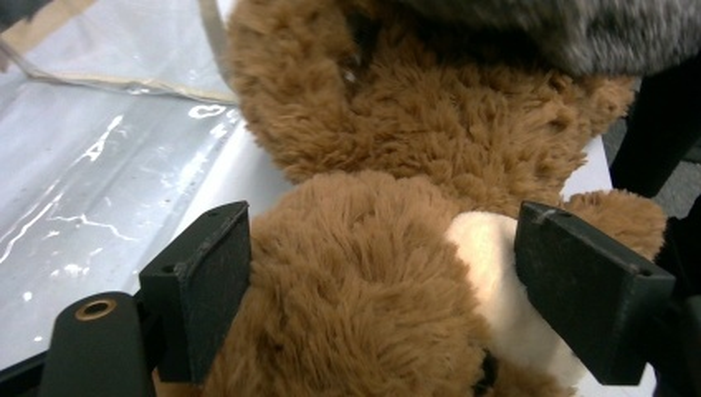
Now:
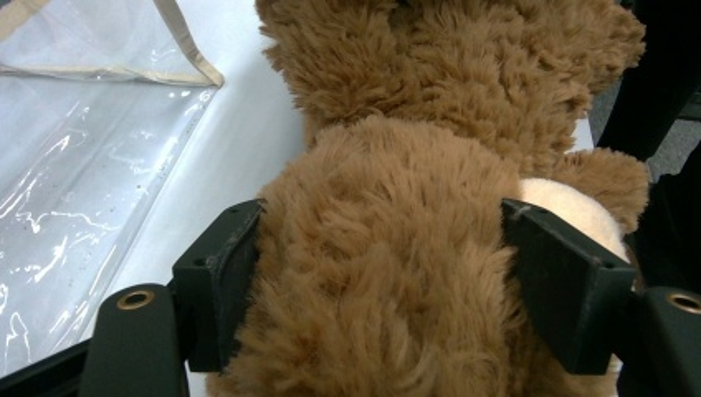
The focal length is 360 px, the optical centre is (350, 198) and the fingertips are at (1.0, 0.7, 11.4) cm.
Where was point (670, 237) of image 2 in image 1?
[683, 280]
